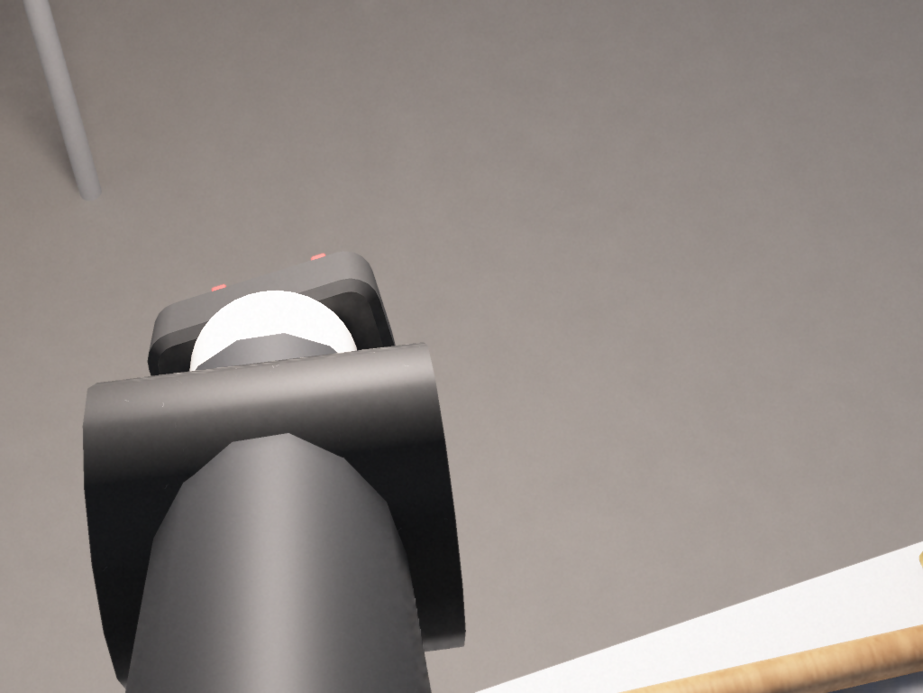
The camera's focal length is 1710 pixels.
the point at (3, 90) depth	7.6 ft
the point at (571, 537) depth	6.3 ft
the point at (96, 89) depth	7.6 ft
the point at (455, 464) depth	6.5 ft
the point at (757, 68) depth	7.7 ft
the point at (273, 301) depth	2.1 ft
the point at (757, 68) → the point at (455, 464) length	2.5 ft
